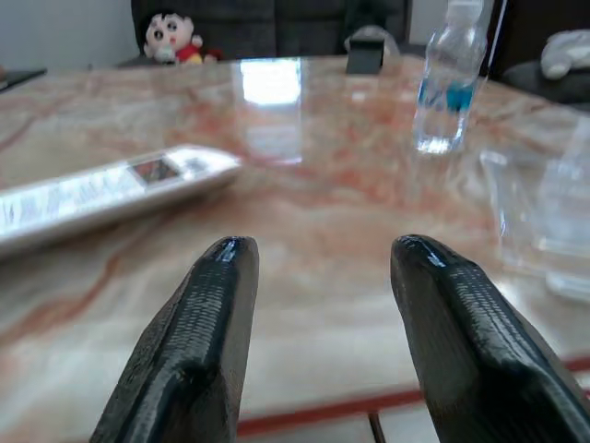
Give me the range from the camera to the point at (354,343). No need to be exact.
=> 197 millimetres
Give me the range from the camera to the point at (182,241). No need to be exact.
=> 278 millimetres
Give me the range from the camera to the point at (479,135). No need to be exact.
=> 480 millimetres
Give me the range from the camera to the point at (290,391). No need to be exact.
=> 176 millimetres
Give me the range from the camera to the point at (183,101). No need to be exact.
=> 661 millimetres
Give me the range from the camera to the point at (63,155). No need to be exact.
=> 446 millimetres
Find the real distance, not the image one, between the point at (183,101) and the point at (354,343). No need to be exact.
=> 586 millimetres
